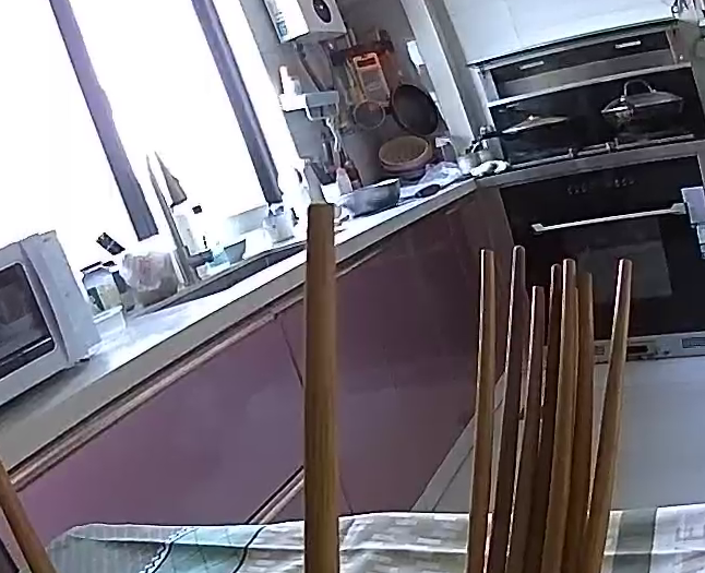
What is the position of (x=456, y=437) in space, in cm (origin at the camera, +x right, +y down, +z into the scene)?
(32.0, 45.1, 199.5)

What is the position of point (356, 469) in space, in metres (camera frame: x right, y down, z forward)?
(0.010, 0.416, 1.486)

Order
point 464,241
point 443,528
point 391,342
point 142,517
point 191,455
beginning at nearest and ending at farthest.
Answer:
point 443,528 < point 142,517 < point 191,455 < point 391,342 < point 464,241

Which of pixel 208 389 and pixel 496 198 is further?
pixel 496 198

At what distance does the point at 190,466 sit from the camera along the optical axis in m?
1.054

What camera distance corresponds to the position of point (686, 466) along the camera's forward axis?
162.6 cm

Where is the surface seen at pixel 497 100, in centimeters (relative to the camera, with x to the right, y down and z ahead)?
(61.3, -82.7, 279.4)

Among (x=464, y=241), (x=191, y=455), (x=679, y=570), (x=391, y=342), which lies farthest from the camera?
(x=464, y=241)

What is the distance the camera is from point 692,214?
214.0cm

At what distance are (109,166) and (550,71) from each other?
1781 mm

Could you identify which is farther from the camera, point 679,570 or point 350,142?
point 350,142

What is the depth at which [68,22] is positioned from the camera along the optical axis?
6.235ft

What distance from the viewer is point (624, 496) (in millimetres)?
1590

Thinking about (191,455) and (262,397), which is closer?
(191,455)

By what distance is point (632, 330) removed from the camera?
2.375 meters

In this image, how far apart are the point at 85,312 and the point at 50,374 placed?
6.81 inches

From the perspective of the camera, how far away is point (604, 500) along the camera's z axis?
20.2cm

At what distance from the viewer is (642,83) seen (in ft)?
7.720

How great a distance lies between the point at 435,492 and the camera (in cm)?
182.8

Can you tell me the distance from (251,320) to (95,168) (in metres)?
0.951

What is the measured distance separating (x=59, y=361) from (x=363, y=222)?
1.118 meters

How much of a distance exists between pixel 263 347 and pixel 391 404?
0.513 m

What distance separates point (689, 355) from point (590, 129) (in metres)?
0.915
